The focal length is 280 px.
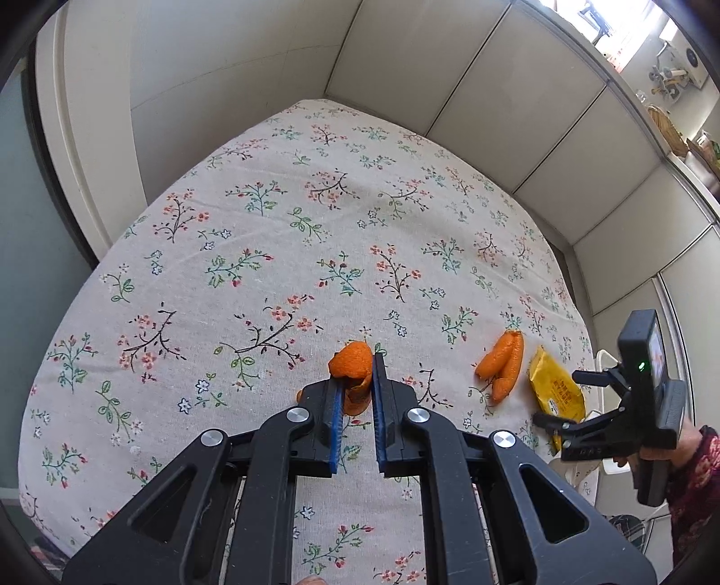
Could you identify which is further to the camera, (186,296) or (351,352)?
(186,296)

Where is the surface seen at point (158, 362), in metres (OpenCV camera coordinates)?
(-0.132, 0.045, 0.143)

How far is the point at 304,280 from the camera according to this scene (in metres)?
0.214

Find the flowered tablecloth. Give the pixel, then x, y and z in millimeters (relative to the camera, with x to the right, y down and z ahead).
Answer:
[270, 252], at (-72, -34, 214)

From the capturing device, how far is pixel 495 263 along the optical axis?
1.026 ft

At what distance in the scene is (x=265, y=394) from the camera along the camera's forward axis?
162 mm

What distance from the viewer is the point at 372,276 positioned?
23.8 centimetres

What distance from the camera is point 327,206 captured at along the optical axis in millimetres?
259

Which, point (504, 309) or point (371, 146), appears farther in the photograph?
point (371, 146)

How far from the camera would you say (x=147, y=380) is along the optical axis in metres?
0.135

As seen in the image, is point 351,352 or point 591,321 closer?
point 351,352

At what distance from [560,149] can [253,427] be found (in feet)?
3.626

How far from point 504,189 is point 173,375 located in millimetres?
1119

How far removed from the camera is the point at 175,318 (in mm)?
162

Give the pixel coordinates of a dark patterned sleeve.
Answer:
(694,467)

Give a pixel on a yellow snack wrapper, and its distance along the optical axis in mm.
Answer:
(555,387), 241 mm

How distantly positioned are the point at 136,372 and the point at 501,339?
306 millimetres

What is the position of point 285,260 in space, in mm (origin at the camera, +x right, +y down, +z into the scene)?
(-60, -27, 216)

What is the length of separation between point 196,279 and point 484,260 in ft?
0.983

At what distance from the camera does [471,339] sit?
0.806 ft
